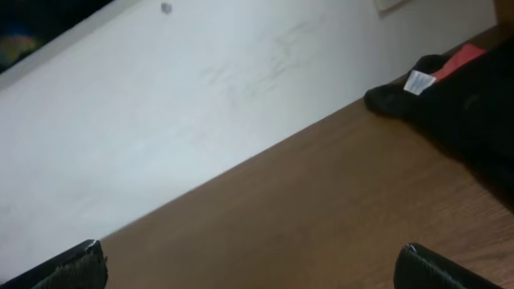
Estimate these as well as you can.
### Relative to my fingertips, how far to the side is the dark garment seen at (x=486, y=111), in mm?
That's 281 mm right.

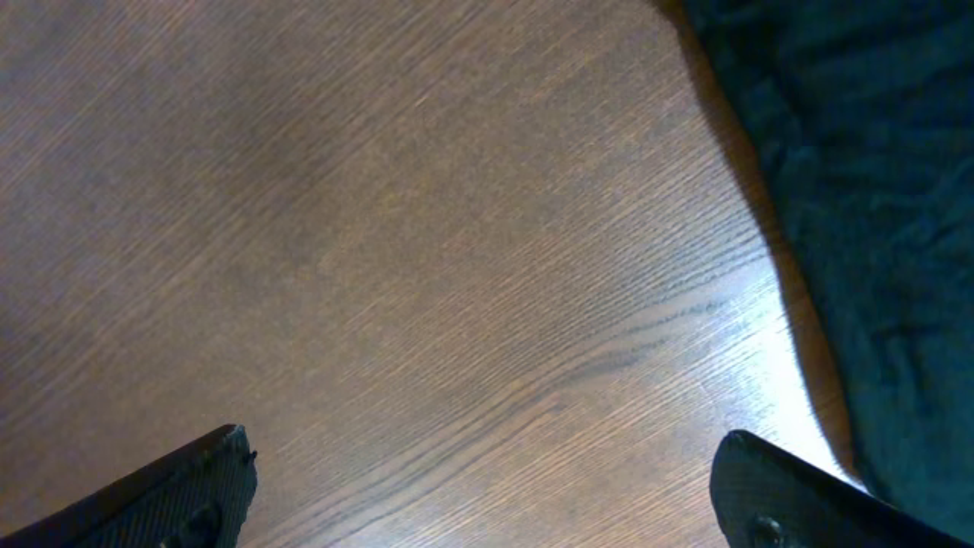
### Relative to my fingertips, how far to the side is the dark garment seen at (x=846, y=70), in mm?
That's 148 mm right.

